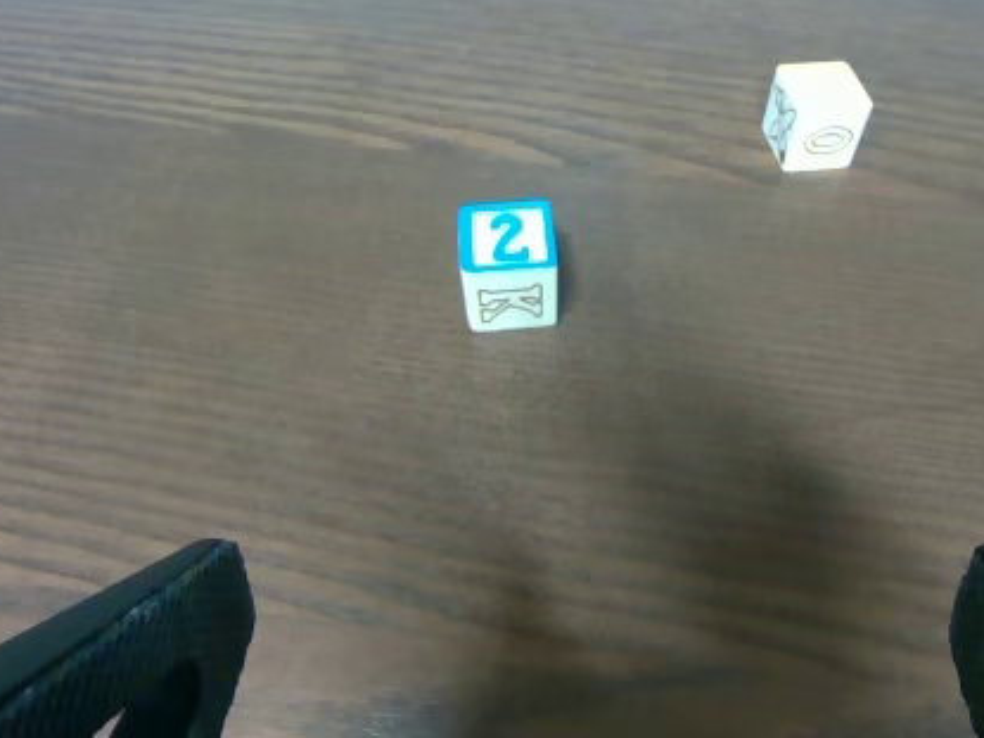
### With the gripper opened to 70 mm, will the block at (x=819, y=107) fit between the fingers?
yes

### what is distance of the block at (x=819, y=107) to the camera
approx. 11.4 in

